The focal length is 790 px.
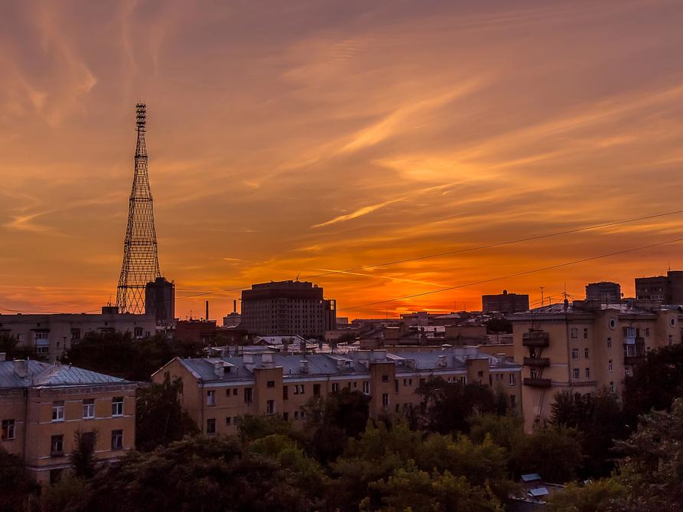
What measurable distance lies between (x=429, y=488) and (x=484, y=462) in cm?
720

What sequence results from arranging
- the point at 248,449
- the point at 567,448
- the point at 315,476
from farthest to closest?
the point at 567,448
the point at 315,476
the point at 248,449

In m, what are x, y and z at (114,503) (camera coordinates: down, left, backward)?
(11.55, 10.55, -36.78)

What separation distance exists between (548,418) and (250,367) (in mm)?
29984

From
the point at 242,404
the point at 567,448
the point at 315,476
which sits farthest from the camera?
the point at 242,404

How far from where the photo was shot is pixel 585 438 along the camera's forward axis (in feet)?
217

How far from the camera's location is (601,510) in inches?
1425

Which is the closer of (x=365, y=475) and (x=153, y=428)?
(x=365, y=475)

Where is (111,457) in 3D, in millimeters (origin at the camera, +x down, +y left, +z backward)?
(13850, 15737, -54162)

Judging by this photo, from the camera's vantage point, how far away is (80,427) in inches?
2097

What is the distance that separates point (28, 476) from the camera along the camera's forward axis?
51002mm

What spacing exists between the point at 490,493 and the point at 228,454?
13.9 m

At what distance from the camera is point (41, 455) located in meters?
51.3

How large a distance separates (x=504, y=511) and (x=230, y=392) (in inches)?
1278

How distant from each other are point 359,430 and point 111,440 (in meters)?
23.2

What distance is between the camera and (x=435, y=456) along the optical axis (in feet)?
159

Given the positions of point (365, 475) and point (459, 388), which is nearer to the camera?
point (365, 475)

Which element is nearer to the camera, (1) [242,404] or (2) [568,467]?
(2) [568,467]

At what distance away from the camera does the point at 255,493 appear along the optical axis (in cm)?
3546

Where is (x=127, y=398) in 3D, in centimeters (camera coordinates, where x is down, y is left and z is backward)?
(1017, 1518, -5619)

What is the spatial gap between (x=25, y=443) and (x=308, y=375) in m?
29.9

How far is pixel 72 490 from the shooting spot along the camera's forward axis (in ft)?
134

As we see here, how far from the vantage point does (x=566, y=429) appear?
59.5m
